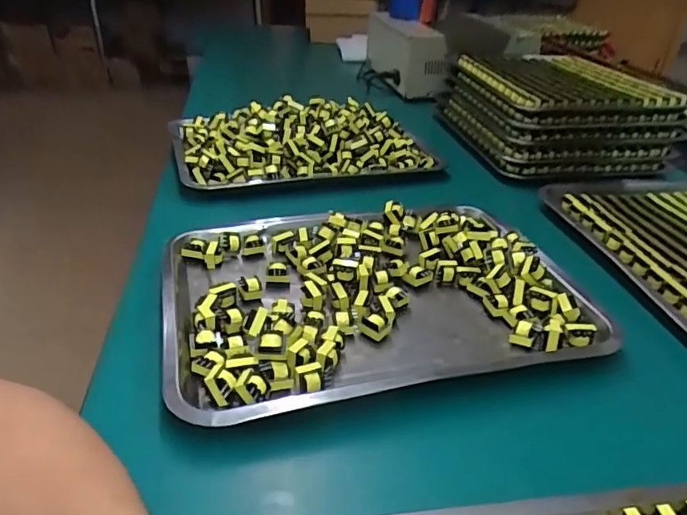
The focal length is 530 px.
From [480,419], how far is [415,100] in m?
0.935

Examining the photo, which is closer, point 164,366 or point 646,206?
point 164,366

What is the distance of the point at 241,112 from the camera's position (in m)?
0.786

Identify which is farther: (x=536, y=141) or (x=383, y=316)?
(x=536, y=141)

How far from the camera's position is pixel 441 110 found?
107.6cm

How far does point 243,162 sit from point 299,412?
0.434 meters

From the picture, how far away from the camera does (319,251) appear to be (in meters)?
0.554

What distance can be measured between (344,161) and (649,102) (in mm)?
447

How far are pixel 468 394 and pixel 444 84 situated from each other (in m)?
0.857

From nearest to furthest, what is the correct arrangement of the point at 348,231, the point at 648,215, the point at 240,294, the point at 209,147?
the point at 240,294 < the point at 348,231 < the point at 648,215 < the point at 209,147

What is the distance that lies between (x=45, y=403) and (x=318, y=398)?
0.168 m

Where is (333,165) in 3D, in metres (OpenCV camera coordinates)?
(-0.014, -0.132, 0.755)

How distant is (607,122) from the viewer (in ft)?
2.518

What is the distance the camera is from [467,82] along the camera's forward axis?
0.960 metres

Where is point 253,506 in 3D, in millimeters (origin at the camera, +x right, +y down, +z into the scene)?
(-56, 154, 327)

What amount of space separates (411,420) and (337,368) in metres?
0.078

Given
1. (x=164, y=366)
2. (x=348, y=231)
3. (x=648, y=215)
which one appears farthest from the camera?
(x=648, y=215)

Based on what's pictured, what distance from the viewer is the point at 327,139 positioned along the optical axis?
77.9cm

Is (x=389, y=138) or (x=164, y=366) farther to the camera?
(x=389, y=138)

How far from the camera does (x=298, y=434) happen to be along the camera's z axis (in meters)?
0.362

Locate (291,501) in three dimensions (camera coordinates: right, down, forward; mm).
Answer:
(-33, 153, 329)

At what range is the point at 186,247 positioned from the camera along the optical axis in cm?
54.9

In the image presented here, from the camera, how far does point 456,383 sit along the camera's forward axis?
15.55 inches
